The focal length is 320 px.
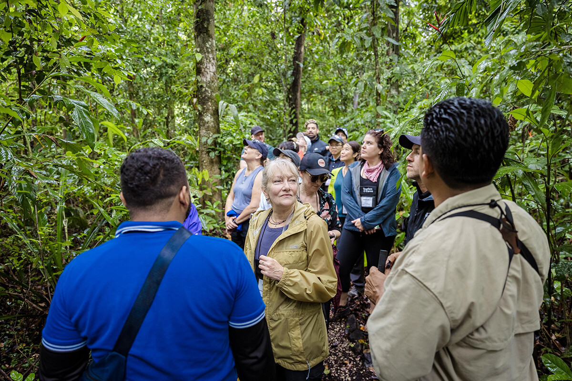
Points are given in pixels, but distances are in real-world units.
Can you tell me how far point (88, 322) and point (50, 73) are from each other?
2.00m

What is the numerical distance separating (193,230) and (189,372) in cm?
184

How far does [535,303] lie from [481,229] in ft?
1.19

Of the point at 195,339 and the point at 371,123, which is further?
the point at 371,123

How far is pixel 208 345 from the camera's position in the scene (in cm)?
122

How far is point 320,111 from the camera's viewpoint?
1272 cm

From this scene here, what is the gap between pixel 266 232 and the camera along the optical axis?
2332 mm

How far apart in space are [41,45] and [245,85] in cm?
567

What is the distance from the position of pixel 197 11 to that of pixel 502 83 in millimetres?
5001

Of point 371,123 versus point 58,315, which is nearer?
point 58,315

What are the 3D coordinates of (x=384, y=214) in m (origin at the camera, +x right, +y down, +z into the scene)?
(1.18, 0.28, 3.75)

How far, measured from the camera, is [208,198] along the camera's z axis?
5.80m

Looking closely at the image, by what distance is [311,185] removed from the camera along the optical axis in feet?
11.0

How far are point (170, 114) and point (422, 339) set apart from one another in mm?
9177

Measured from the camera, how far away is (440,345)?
100 centimetres

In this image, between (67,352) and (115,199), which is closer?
(67,352)

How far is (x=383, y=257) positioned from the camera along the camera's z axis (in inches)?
75.7

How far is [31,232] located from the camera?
3518 millimetres

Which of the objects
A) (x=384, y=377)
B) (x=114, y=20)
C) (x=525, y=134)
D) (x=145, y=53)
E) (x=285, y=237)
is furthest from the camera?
(x=145, y=53)

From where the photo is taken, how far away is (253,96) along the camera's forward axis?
876cm

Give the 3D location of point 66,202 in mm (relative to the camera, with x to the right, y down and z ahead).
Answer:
(-2992, 160, 4316)

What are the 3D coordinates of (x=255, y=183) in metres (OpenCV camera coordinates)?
(-0.39, -0.09, 4.03)

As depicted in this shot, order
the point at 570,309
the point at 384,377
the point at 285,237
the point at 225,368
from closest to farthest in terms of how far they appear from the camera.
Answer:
the point at 384,377 < the point at 225,368 < the point at 285,237 < the point at 570,309
